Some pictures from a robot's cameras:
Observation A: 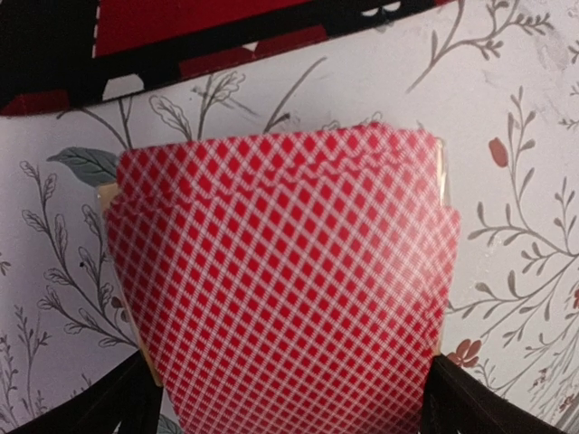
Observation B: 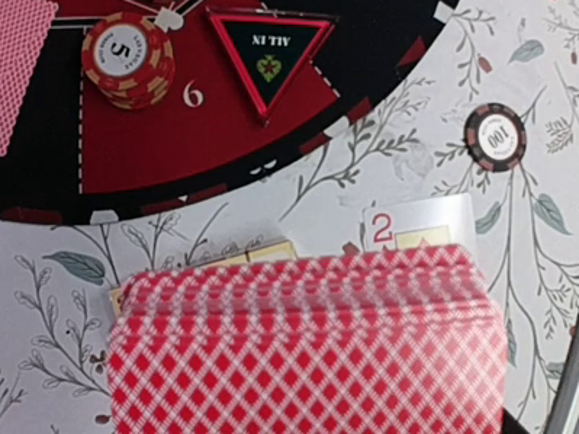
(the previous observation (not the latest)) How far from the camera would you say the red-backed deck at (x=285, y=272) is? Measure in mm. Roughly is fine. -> 57 mm
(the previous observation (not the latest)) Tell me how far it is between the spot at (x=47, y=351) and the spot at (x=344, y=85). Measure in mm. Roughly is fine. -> 164 mm
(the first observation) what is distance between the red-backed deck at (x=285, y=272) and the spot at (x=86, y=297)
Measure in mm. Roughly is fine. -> 88 mm
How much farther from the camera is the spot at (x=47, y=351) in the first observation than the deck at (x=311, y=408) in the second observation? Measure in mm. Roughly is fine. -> 33 mm
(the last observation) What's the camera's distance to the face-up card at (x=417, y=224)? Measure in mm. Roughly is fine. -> 256 mm
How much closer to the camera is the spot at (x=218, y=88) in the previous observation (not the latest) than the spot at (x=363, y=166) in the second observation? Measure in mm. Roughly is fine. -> 168 mm
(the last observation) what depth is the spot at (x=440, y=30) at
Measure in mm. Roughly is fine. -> 255 mm
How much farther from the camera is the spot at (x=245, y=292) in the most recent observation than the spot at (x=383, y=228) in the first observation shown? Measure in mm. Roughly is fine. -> 21 mm
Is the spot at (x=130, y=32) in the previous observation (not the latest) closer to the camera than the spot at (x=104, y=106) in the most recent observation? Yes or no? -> yes
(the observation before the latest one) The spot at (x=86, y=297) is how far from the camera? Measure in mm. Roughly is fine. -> 97 mm
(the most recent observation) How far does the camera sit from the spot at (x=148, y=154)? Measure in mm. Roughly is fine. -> 239 mm
